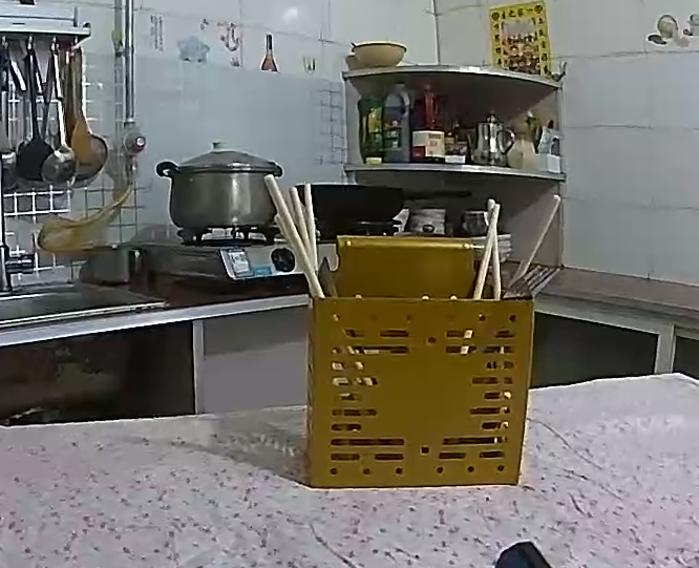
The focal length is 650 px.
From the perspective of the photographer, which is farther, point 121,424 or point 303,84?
point 303,84

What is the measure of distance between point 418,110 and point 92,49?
3.480 ft

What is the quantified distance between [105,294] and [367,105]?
1.24 meters

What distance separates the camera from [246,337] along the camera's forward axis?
128.6 cm

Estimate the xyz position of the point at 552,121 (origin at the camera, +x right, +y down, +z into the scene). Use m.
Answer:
(0.730, -0.581, 2.178)

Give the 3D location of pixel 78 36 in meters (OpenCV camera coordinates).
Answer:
(-0.627, -0.627, 1.408)

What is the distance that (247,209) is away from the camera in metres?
1.43

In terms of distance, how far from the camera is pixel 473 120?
90.20 inches

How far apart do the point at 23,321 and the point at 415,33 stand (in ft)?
6.53

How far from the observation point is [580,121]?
83.64 inches

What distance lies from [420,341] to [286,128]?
168.8cm

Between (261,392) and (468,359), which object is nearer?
(468,359)

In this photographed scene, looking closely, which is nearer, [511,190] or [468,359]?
[468,359]

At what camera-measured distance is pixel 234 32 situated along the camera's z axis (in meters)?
1.84

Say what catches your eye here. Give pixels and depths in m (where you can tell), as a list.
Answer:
- sink counter (12,318)
- corner shelf (454,124): 2.267 m
- stove (244,264): 1.284 m
- yellow slotted utensil holder (418,392): 0.430 m

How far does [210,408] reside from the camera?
123.7 cm

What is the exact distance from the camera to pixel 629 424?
1.832 ft

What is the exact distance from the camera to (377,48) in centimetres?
209.9
